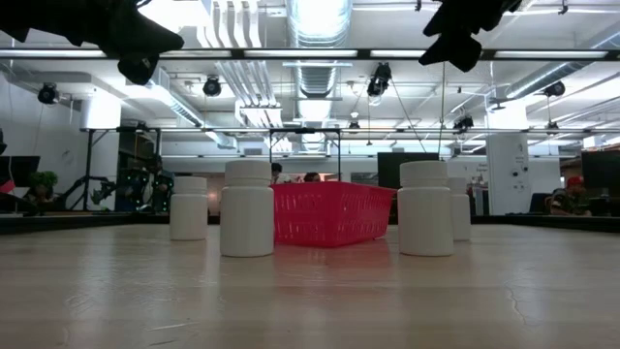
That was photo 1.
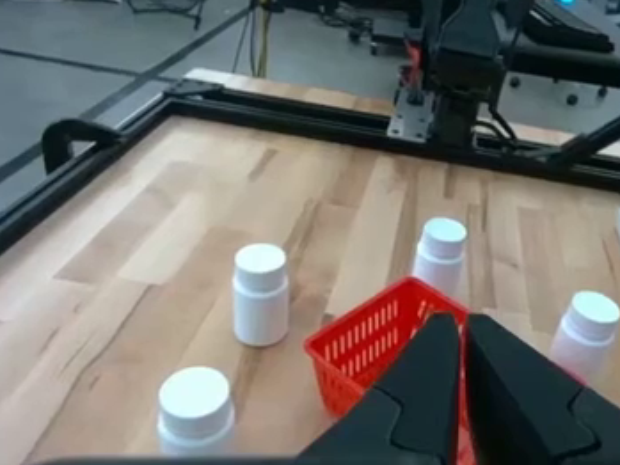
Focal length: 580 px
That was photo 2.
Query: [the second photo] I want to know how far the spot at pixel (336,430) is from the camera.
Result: about 6.4 cm
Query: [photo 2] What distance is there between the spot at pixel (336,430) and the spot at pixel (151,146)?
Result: about 68.1 cm
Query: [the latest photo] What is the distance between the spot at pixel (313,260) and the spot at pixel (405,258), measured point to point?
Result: about 8.9 cm
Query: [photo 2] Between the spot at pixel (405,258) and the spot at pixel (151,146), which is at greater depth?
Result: the spot at pixel (151,146)
